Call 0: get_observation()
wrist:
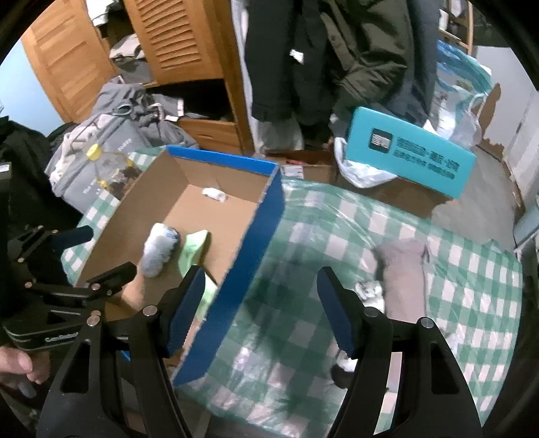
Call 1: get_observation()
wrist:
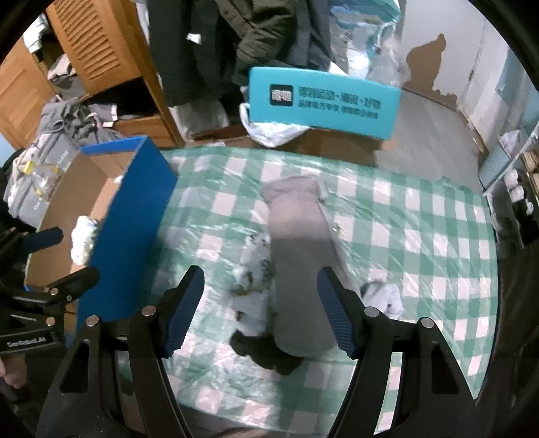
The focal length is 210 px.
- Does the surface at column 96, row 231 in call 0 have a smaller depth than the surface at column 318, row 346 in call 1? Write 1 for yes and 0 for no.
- 0
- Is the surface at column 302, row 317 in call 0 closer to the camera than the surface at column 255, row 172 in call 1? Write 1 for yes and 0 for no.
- 1
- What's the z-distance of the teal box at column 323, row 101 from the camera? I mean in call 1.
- 38.1 cm
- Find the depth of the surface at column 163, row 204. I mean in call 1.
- 30.7 cm
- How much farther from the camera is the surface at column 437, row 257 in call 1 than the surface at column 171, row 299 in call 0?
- 15.3 cm
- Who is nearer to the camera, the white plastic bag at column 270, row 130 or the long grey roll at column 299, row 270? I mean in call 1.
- the long grey roll
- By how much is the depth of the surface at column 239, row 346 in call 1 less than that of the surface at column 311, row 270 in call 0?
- 9.1 cm
